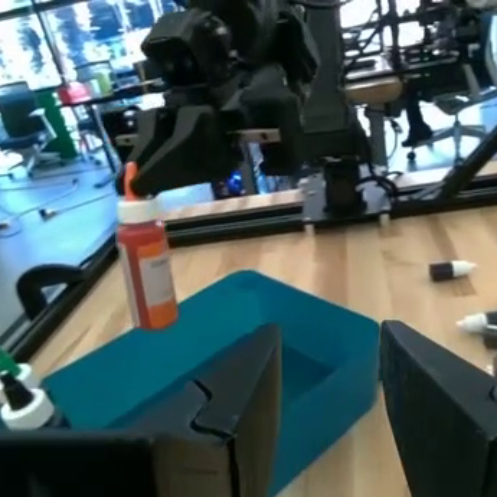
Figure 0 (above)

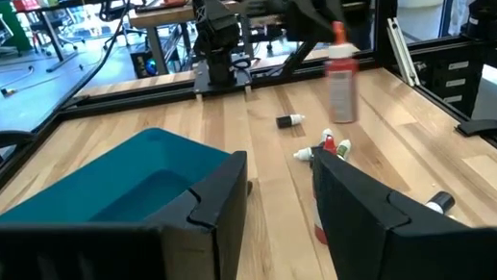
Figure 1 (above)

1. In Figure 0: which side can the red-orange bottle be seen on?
left
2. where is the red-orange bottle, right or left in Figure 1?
right
